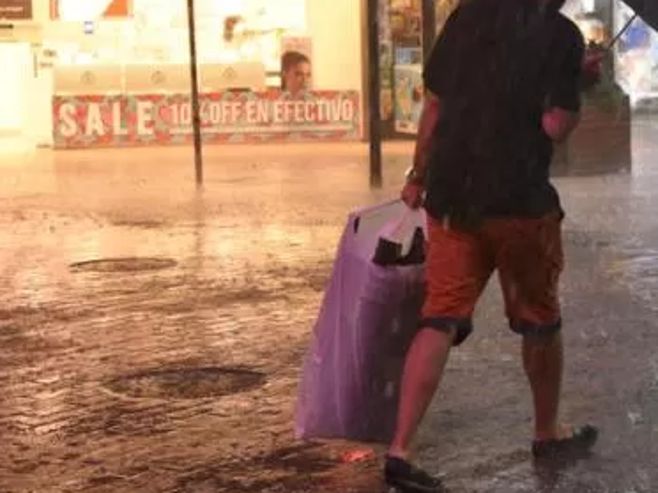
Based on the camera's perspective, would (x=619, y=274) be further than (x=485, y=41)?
Yes

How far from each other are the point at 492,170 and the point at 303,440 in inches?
56.1

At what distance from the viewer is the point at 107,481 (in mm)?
6612

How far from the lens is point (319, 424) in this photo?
6502 millimetres

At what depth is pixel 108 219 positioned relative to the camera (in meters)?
15.9

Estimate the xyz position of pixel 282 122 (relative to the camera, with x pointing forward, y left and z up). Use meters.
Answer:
(25.77, 0.66, 1.76)

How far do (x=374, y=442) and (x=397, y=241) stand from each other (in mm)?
745

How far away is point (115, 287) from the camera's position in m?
11.6

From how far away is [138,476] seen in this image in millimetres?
6660

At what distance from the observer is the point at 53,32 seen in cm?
2660

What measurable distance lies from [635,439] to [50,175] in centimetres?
1488

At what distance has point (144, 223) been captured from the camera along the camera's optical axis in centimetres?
1549

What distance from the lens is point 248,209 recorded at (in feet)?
53.9

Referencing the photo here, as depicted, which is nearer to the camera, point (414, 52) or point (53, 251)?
point (53, 251)

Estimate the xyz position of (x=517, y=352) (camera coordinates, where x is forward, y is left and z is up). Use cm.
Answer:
(886, -93, -53)

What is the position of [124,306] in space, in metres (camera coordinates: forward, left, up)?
(10.81, 1.20, -0.35)

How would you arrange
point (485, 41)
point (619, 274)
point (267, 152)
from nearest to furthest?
point (485, 41) < point (619, 274) < point (267, 152)

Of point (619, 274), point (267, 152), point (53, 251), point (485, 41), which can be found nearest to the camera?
point (485, 41)

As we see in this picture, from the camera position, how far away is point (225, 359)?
29.3ft

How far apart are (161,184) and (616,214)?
6.20 metres

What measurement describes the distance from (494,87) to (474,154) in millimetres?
242

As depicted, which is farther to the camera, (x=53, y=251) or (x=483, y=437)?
(x=53, y=251)

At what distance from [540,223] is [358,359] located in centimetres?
82
